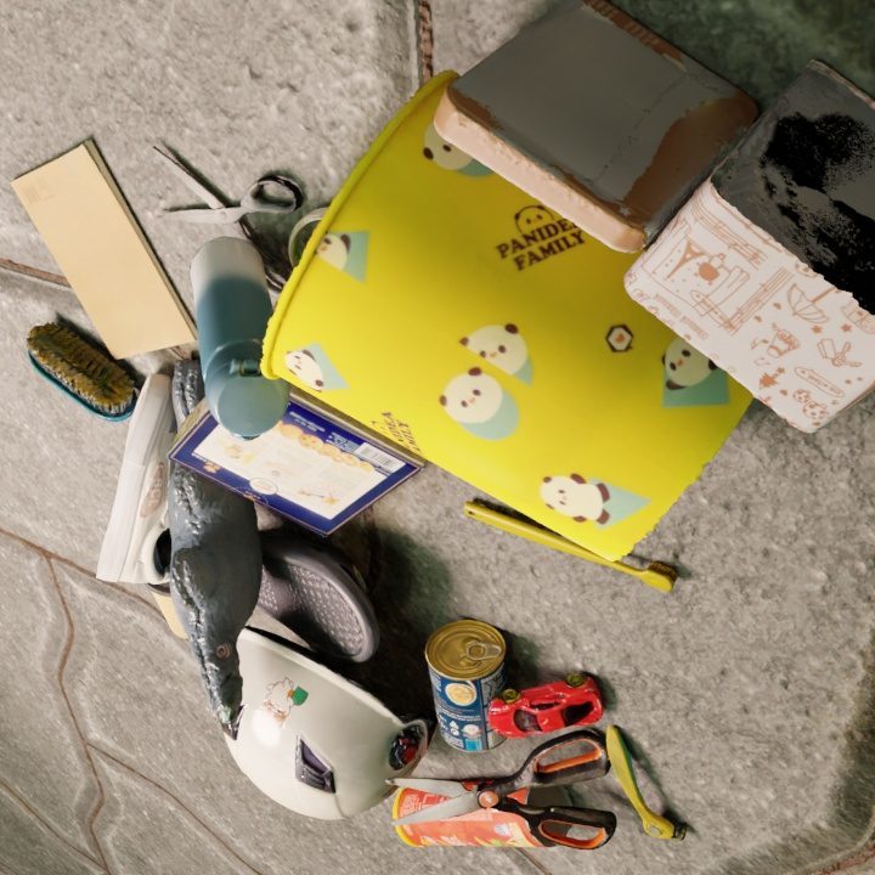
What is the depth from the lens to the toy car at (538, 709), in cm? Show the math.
Edge pixels: (487, 717), (601, 695)
Real size across the view ≈ 10.8 cm
Size in the image = √((601 − 487)² + (717 − 695)²) = 116 px
Focal length ≈ 1120 px
Depth = focal length × real size / size in the image = 1120 × 10.8 / 116 = 104.3 cm
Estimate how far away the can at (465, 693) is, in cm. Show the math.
Edge pixels: (467, 619), (467, 752)
Real size across the view ≈ 12.9 cm
Size in the image = 752 − 619 = 133 px
Depth = focal length × real size / size in the image = 1120 × 12.9 / 133 = 108.6 cm
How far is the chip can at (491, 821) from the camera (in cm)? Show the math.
Edge pixels: (391, 804), (568, 805)
Real size across the view ≈ 19.3 cm
Size in the image = √((568 − 391)² + (805 − 804)²) = 177 px
Depth = focal length × real size / size in the image = 1120 × 19.3 / 177 = 122.1 cm
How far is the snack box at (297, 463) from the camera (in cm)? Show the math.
Edge pixels: (195, 409), (379, 499)
Real size across the view ≈ 18.4 cm
Size in the image = √((379 − 195)² + (499 − 409)²) = 205 px
Depth = focal length × real size / size in the image = 1120 × 18.4 / 205 = 100.5 cm
